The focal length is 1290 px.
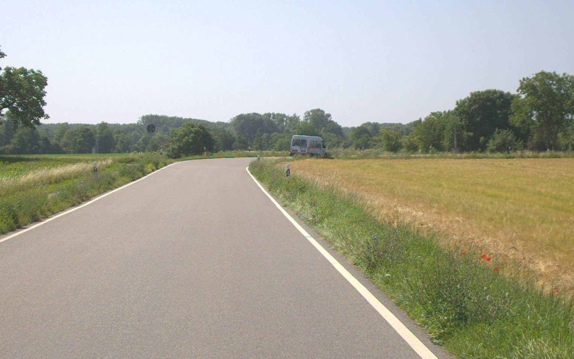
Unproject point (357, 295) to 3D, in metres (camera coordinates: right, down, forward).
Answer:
(0.74, 1.22, 13.60)

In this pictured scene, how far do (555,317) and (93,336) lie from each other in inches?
145

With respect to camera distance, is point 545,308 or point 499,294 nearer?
point 499,294

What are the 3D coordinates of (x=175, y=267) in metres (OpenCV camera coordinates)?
(-1.44, 1.12, 16.57)

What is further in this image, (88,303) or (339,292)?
(339,292)

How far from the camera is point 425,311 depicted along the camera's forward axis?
39.4 ft

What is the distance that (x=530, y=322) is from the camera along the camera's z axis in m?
9.56

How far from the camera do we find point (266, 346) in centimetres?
1015

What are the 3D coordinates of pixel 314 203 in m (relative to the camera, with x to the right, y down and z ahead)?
(0.67, 0.58, 31.26)

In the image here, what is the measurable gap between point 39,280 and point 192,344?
5520 millimetres

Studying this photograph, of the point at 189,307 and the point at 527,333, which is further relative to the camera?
the point at 189,307

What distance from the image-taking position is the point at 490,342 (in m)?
9.29

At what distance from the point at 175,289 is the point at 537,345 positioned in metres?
6.18

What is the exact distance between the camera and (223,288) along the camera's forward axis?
46.4ft

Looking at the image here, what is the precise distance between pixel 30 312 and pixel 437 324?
3.79 meters

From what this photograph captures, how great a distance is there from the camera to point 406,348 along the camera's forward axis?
10.1m

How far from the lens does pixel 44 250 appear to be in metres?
19.8

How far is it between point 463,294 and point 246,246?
34.3 feet

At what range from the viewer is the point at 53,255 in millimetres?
18809

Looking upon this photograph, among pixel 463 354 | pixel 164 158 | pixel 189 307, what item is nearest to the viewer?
pixel 463 354

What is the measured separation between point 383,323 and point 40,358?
3.40 meters

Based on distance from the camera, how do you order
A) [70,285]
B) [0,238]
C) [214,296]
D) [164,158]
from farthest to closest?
[164,158] → [0,238] → [70,285] → [214,296]

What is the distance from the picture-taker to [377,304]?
1291 cm
